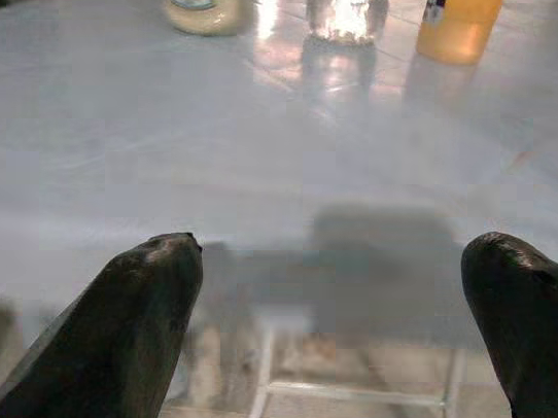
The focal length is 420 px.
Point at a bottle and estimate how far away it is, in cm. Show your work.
Location: (459, 20)
Edge pixels: (425, 11), (491, 29)
Apparent size = sqrt((491 - 425)^2 + (29 - 11)^2) = 68 px
Physical size: about 4.7 cm
Distance = focal length * physical size / apparent size = 420 * 4.7 / 68 = 29.0 cm
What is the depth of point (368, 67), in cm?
27.9
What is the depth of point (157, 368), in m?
0.08
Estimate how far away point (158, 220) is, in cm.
14.1
